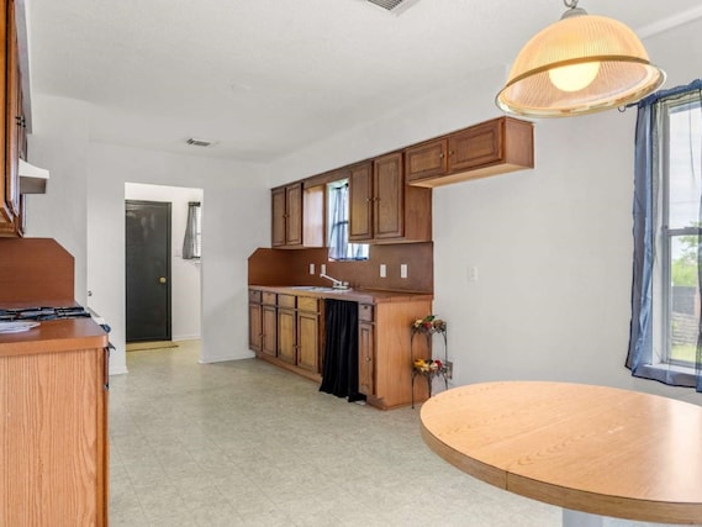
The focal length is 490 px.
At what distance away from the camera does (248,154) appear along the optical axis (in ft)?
19.3

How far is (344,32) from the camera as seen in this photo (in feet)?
9.16

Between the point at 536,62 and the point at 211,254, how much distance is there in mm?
5090

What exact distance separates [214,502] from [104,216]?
153 inches

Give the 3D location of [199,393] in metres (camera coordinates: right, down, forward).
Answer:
(-1.40, 1.20, 4.48)

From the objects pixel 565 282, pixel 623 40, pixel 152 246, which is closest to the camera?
pixel 623 40

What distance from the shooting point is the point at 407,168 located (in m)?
4.08

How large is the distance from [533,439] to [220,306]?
5.21m

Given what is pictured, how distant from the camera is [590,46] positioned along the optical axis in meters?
1.35

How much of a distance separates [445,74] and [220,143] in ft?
9.35

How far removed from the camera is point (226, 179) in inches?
240

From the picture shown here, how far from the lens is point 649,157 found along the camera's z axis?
104 inches

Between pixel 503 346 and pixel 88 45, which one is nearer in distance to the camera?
pixel 88 45

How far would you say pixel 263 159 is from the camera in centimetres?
617

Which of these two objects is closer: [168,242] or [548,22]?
[548,22]

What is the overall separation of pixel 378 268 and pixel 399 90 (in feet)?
6.06

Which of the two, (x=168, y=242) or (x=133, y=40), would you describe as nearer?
(x=133, y=40)

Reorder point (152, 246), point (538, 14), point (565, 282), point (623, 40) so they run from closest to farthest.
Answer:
1. point (623, 40)
2. point (538, 14)
3. point (565, 282)
4. point (152, 246)

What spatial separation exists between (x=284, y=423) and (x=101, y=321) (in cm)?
161

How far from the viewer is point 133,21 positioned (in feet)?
8.73

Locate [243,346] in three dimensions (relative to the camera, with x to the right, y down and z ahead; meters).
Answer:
(-1.37, 1.05, 6.19)

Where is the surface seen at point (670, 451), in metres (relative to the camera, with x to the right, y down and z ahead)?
(0.79, 0.46, 1.19)

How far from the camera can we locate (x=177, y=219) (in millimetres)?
7327
